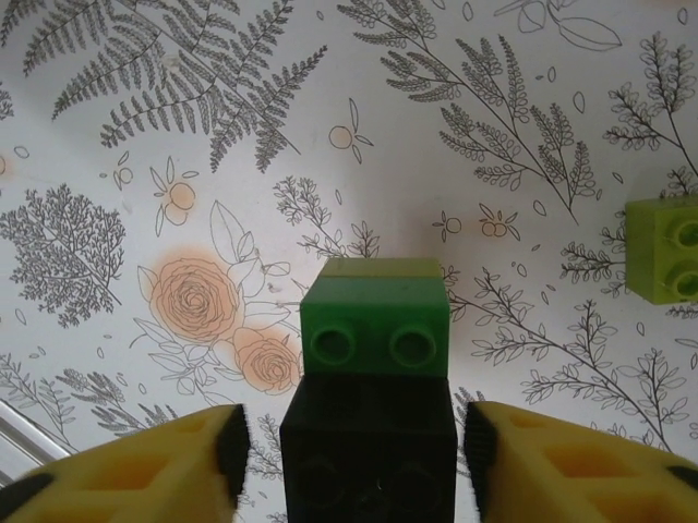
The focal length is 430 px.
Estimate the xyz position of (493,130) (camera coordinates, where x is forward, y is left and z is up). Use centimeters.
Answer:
(14.7, -4.9, 4.5)

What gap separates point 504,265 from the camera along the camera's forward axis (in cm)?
15.9

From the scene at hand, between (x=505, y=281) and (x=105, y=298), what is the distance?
0.549 feet

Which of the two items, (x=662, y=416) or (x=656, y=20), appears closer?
(x=656, y=20)

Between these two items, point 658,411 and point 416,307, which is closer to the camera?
point 416,307

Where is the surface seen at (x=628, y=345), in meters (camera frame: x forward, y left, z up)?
(0.161, -0.106, -0.032)

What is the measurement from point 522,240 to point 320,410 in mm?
108

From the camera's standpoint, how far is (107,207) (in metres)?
0.17

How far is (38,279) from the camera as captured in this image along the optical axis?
186 millimetres

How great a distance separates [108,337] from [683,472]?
0.20 m

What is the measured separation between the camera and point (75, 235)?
178 mm

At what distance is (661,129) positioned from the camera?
0.14m

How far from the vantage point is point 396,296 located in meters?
0.09

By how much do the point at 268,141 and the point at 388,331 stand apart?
0.10 metres

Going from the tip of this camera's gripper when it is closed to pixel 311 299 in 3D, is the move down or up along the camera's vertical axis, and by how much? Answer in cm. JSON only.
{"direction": "up", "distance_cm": 2.8}

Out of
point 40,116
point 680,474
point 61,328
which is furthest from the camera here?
point 61,328

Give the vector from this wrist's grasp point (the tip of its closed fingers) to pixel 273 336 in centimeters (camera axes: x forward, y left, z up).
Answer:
(8.5, 3.4, 0.4)

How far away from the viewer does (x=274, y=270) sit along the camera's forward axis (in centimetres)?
17.1

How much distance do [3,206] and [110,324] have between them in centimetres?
6.6

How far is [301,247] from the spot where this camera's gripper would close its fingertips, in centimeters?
8.7

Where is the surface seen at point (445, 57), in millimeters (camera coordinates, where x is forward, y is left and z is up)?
(143, -31, 69)

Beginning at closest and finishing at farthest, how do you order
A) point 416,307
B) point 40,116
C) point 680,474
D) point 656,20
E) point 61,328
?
point 680,474 → point 416,307 → point 656,20 → point 40,116 → point 61,328

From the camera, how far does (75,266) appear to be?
182 mm

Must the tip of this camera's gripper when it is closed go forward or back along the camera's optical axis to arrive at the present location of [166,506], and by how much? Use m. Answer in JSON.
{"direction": "back", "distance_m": 0.035}

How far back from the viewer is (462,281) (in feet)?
0.53

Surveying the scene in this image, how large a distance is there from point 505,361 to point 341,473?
111 millimetres

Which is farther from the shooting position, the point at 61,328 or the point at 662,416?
the point at 61,328
